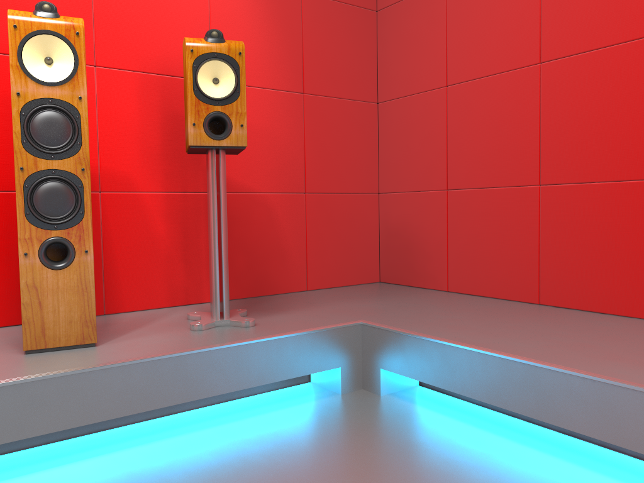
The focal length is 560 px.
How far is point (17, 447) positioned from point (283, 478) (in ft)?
2.60

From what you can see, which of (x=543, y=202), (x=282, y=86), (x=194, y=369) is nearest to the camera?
(x=194, y=369)

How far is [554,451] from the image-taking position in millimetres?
1508

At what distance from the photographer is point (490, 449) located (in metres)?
1.53

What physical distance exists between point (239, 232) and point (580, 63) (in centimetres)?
160

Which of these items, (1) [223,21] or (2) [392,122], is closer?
(1) [223,21]

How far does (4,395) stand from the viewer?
138cm

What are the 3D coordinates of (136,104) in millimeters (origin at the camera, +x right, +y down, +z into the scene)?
(-771, -572, 2321)

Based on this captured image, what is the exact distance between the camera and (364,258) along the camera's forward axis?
10.1ft

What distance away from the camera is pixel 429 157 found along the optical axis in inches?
111

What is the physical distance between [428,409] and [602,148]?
1178mm

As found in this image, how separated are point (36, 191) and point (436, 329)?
134cm

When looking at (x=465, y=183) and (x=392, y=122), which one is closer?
(x=465, y=183)

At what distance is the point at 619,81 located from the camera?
80.3 inches

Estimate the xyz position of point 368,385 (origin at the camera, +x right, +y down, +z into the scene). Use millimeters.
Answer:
(171, 526, 2031)

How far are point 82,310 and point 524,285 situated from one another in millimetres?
1749

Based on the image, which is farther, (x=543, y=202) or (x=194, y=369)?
(x=543, y=202)

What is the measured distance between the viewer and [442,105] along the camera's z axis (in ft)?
8.94

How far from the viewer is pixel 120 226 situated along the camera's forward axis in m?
2.30

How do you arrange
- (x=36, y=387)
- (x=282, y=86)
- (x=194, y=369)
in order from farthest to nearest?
(x=282, y=86) > (x=194, y=369) > (x=36, y=387)

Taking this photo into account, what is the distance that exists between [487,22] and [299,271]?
1.46m

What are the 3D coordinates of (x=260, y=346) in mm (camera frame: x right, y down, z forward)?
(-198, 338, 1800)

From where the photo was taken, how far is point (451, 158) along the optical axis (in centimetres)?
269
